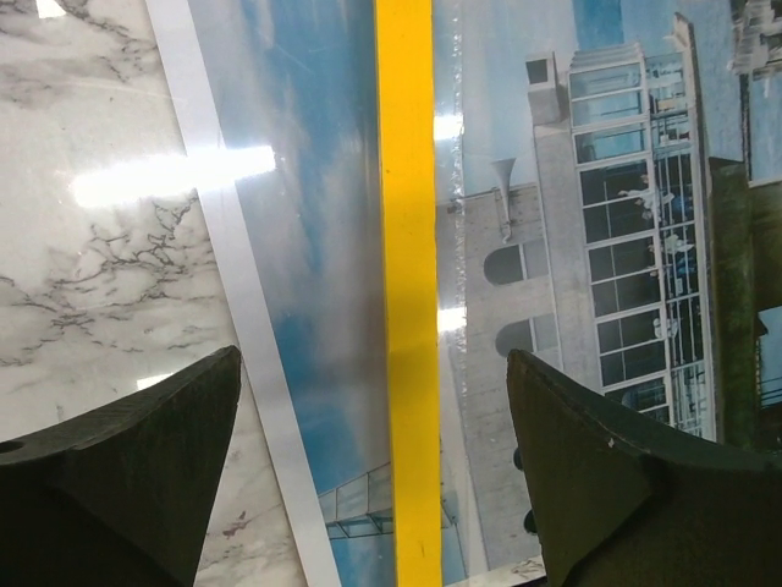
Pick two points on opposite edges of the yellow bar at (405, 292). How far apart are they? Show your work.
Actual span ≈ 2.0 cm
Edges: (386, 293), (437, 292)
Span in the image = √((437 - 386)² + (293 - 292)²) = 51 px
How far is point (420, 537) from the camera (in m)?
0.21
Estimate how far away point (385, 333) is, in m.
0.19
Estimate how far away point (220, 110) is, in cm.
18.3
